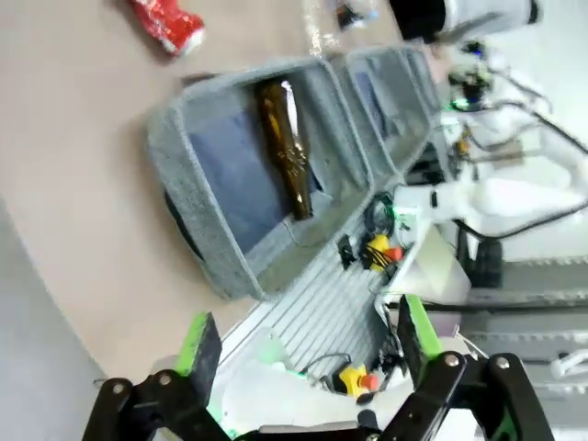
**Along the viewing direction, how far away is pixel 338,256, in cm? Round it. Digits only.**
81

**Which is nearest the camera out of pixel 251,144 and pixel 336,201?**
pixel 251,144

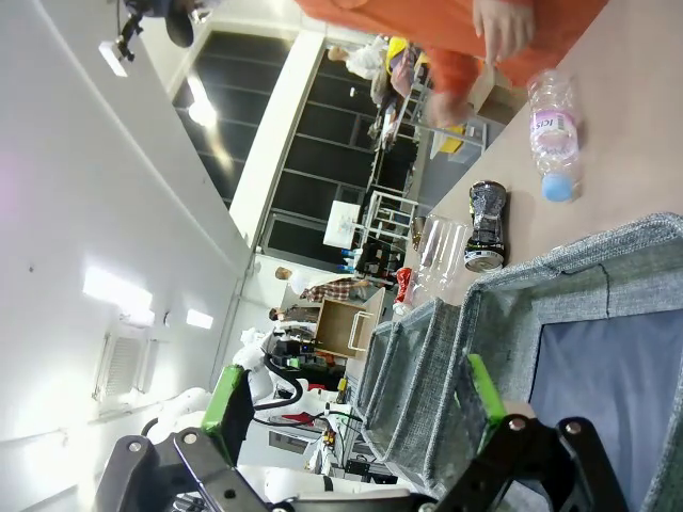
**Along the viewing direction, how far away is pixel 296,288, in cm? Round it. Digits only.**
521

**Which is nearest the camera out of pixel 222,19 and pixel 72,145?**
pixel 72,145

